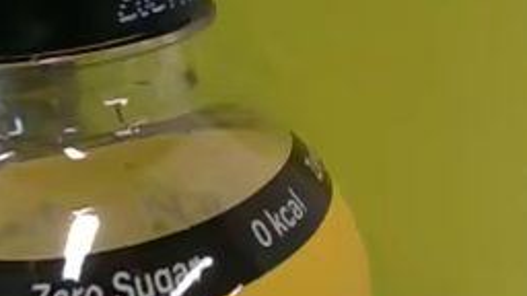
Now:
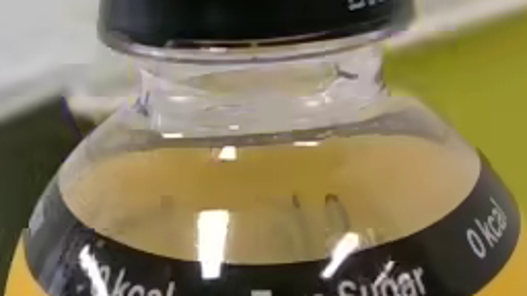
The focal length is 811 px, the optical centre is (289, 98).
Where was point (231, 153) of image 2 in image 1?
moved
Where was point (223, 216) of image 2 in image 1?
moved
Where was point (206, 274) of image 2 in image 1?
moved
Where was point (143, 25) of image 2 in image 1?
on the gripper
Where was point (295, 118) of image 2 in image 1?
moved
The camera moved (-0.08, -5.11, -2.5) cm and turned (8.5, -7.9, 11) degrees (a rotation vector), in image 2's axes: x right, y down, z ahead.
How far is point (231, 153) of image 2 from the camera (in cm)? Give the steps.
Match in image 1: it moved, so can't triangulate
Depth by eye ≈ 8.9 cm
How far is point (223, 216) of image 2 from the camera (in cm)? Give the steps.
Match in image 1: it moved, so can't triangulate
Depth by eye ≈ 8.6 cm
